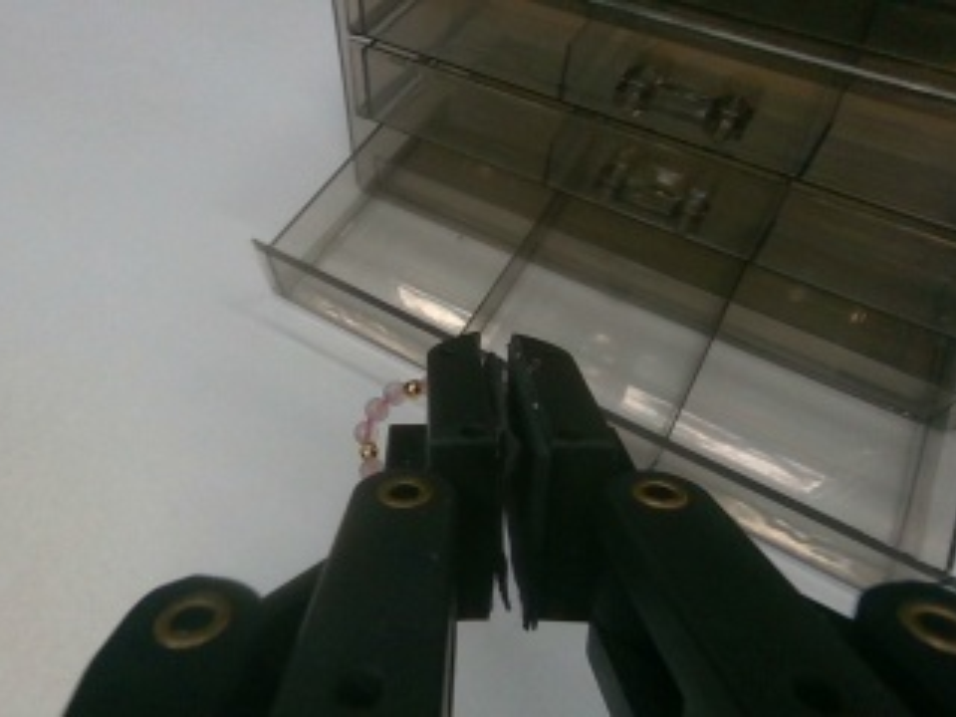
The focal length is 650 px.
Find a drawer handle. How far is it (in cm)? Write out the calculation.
Pixel: (646, 94)
Endpoints: (620, 82), (748, 125)
Size in pixels = √((748 - 620)² + (125 - 82)²) = 135 px
Real size ≈ 3.6 cm
Distance = focal length · real size / size in pixels = 650 · 3.6 / 135 = 17.3 cm
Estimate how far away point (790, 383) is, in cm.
22.3
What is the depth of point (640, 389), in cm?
22.3
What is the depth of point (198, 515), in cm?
20.2
